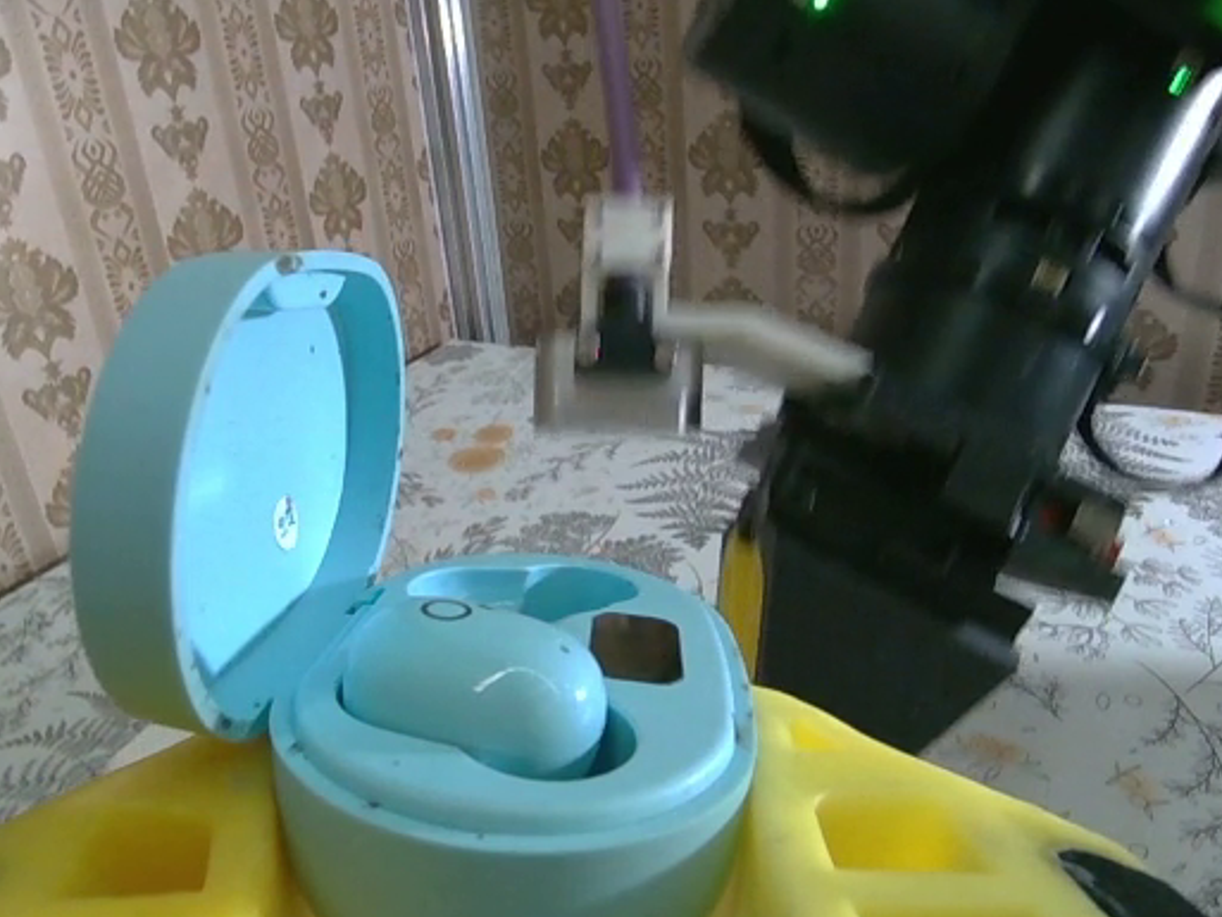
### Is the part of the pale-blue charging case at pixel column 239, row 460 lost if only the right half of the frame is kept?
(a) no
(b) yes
(b) yes

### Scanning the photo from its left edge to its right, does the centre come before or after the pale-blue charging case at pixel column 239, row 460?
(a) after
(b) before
(a) after

